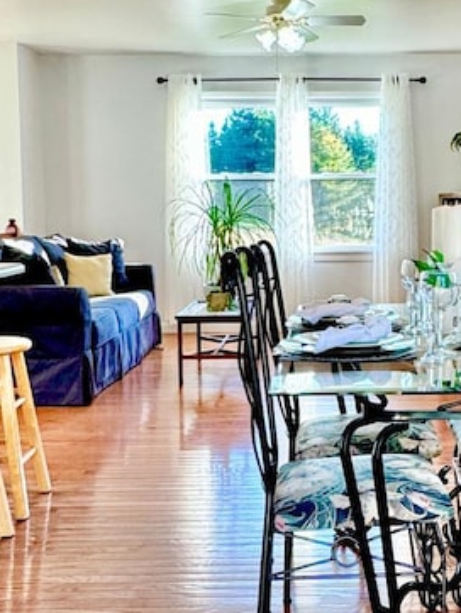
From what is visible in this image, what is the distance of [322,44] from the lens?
7206mm

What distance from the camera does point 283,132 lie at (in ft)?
24.7

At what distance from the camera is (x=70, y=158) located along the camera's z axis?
25.7ft

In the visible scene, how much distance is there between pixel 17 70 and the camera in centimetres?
722

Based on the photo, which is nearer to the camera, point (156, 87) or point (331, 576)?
point (331, 576)

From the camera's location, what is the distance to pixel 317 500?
2.00 meters

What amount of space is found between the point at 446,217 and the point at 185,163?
532 centimetres

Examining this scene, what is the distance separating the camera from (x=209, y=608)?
8.16ft

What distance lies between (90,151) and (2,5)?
6.96ft

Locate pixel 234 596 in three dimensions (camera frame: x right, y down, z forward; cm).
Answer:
(2, 84, 256)

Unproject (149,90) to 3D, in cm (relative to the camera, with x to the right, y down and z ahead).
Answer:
(-69, -190, 772)

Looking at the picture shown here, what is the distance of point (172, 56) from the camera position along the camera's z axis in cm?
764

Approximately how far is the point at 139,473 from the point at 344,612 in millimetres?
1561

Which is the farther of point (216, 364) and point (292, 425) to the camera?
point (216, 364)

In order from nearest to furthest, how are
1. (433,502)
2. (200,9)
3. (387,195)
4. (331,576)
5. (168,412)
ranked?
(433,502), (331,576), (168,412), (200,9), (387,195)

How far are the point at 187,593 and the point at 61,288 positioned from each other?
2806mm

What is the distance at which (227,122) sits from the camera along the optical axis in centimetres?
779

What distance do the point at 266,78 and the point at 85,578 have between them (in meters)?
5.70

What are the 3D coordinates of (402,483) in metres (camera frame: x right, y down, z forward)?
(0.40, 0.41, 1.98)

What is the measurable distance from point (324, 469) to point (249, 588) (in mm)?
671

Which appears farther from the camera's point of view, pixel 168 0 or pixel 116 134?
pixel 116 134

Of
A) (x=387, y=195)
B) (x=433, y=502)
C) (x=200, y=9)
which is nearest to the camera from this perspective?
(x=433, y=502)

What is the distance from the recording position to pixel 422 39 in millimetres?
6828
